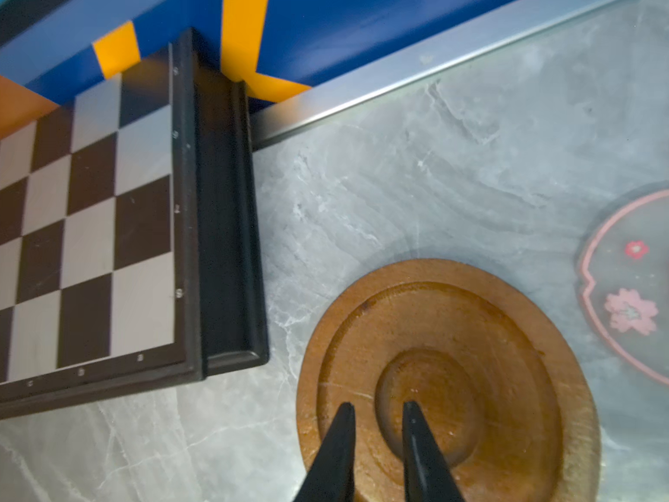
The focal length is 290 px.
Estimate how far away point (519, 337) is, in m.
0.103
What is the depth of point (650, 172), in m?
0.109
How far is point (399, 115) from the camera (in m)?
0.145
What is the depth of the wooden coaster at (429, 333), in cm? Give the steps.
True size ~ 10.7 cm
Edges: (298, 388), (588, 388)
Size in the image = 588 - 298 = 290 px
Depth = focal length * true size / size in the image = 290 * 10.7 / 290 = 10.7 cm
